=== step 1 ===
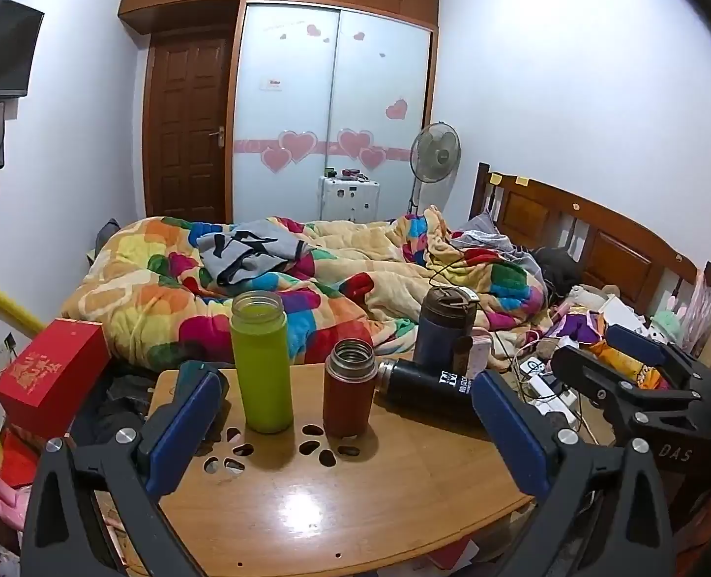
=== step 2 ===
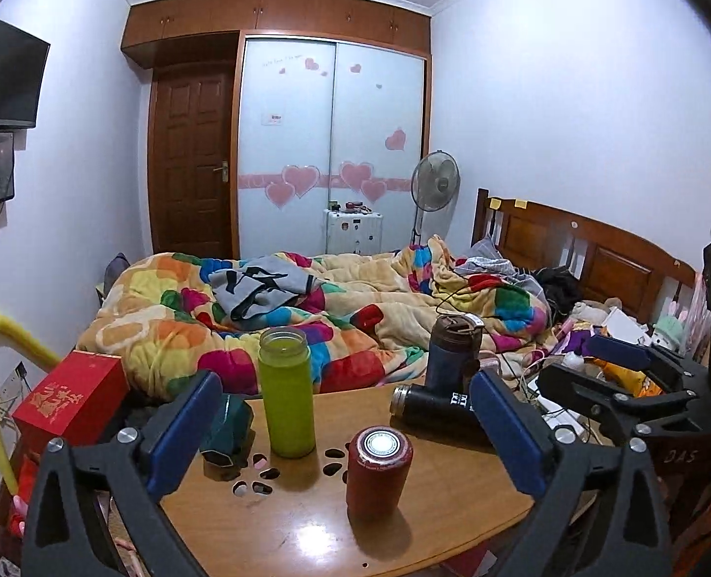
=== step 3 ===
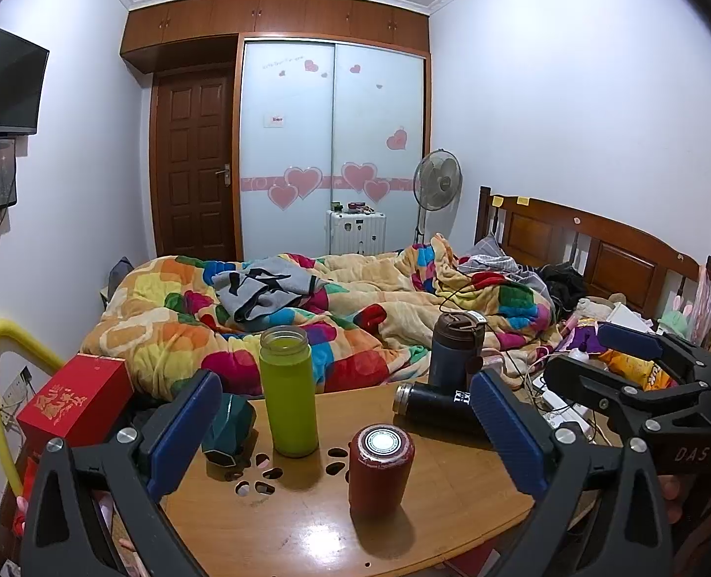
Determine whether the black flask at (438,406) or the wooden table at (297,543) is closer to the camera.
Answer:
The wooden table
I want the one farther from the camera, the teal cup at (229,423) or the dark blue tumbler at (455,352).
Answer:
The dark blue tumbler
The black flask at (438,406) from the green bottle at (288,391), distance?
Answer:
8.6in
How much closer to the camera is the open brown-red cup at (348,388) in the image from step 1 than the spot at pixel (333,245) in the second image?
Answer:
64.6in
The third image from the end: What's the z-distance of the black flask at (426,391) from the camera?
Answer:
15.2in
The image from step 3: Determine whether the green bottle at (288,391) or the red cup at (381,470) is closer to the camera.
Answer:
The red cup
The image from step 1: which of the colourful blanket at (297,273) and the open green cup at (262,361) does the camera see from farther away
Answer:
The colourful blanket
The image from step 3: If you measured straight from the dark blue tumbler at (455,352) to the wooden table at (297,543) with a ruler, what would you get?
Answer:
13.2in
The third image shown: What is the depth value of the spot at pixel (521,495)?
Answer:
11.3in
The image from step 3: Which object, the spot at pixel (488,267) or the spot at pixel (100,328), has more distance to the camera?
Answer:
The spot at pixel (488,267)
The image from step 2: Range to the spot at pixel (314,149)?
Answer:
82.8in
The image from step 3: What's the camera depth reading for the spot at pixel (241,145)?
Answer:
76.5in
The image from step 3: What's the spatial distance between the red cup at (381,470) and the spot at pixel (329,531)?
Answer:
5.1in
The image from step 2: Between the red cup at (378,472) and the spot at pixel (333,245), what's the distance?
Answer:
70.5in
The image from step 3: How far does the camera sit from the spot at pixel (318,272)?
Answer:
50.6in
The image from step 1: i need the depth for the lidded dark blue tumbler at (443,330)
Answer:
15.9in
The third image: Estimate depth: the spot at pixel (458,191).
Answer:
79.8in
